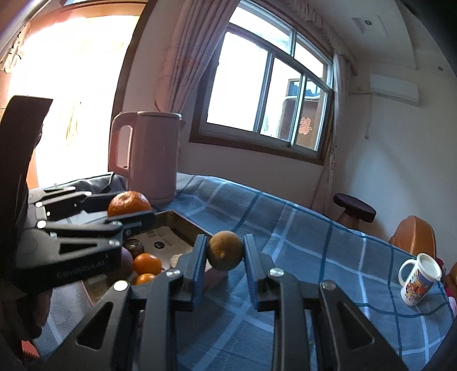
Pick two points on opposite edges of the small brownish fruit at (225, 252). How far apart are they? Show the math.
Real size ≈ 2.8 cm
Edges: (225, 230), (225, 271)
Apparent size = 271 − 230 = 41 px
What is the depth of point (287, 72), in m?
1.410
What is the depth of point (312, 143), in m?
2.072
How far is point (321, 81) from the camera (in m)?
1.577
